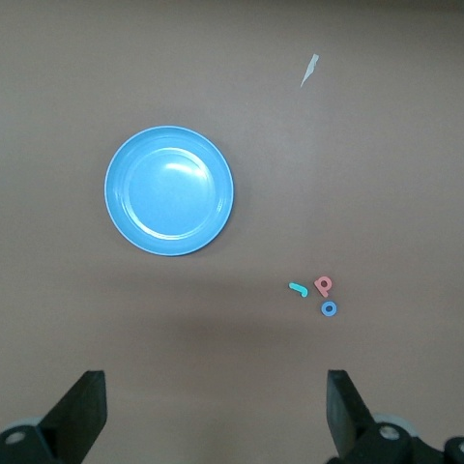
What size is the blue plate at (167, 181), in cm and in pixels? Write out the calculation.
Actual size: about 20.0 cm
Edge pixels: (168, 126), (168, 255)
Size in pixels = 255 - 126 = 129 px
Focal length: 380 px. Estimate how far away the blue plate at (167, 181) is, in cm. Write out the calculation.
Depth = focal length * actual size / size in pixels = 380 * 20.0 / 129 = 58.9 cm
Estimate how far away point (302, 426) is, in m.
0.640
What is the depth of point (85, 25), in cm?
58.0
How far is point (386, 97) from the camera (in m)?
0.588
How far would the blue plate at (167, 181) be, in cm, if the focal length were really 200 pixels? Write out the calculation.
Depth = focal length * actual size / size in pixels = 200 * 20.0 / 129 = 31.0 cm
